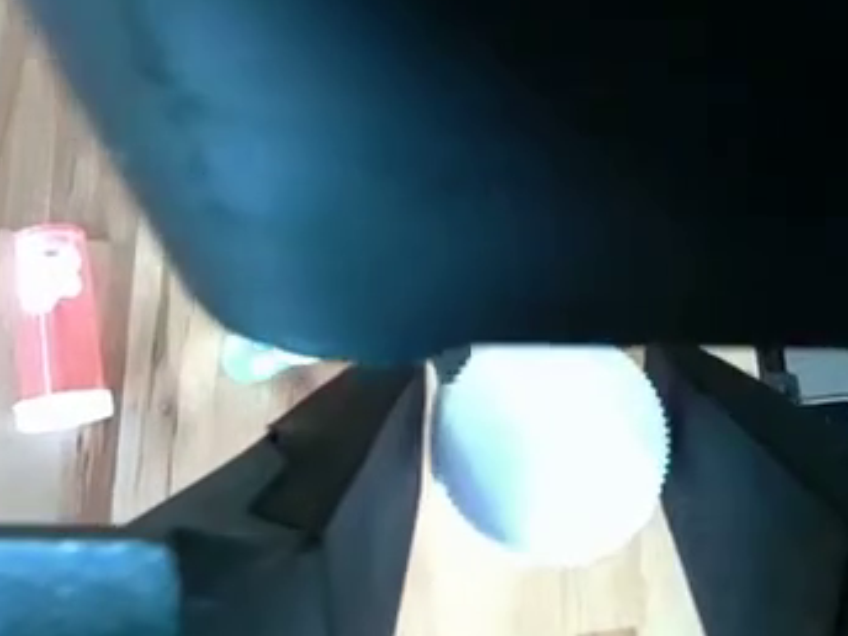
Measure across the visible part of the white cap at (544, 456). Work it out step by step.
Physical size ≈ 2.7 cm
Edges: (432, 456), (666, 456)
Size in the image = 666 − 432 = 234 px
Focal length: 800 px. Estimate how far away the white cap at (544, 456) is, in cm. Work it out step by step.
Depth = focal length × physical size ÷ size in the image = 800 × 2.7 ÷ 234 = 9.2 cm
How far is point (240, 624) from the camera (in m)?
0.041
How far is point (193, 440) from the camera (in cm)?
27.6
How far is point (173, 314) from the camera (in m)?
0.286
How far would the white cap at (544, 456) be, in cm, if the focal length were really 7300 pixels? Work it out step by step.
Depth = focal length × physical size ÷ size in the image = 7300 × 2.7 ÷ 234 = 84.2 cm
